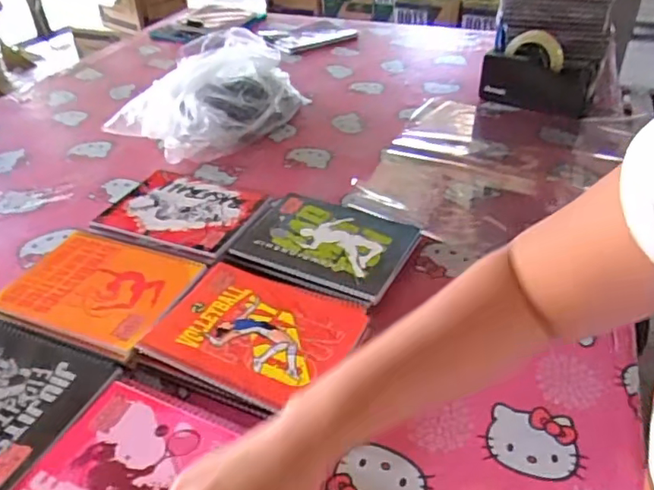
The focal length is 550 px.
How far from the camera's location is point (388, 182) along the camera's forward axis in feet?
2.718

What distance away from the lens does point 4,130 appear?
1039 mm

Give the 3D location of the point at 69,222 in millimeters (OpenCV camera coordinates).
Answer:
(-370, -32, 794)

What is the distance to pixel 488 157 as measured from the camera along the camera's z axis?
3.052ft

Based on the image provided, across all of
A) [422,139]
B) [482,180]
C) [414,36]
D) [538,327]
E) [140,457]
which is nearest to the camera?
[538,327]

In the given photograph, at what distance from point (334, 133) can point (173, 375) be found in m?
0.584

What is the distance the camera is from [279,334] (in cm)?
57.8

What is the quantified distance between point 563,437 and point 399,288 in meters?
0.237

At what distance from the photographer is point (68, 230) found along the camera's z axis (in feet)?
2.557

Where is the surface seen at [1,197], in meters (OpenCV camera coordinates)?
(-0.500, -0.073, 0.849)

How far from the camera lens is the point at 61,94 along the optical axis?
3.818 ft

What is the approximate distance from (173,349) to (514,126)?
746 millimetres

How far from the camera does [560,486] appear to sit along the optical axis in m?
0.474

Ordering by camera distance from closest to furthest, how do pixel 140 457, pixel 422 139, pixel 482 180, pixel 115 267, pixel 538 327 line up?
pixel 538 327
pixel 140 457
pixel 115 267
pixel 482 180
pixel 422 139

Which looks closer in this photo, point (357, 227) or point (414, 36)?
point (357, 227)

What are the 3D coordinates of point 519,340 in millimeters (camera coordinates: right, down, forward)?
(140, 70, 400)

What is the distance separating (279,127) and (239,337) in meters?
0.539

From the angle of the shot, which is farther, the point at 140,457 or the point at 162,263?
the point at 162,263

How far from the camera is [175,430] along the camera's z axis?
489 mm

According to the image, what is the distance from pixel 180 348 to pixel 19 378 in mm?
155

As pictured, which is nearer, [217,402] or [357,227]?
[217,402]

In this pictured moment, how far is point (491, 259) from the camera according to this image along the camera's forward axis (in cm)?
40.8

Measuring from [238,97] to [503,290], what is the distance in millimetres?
732
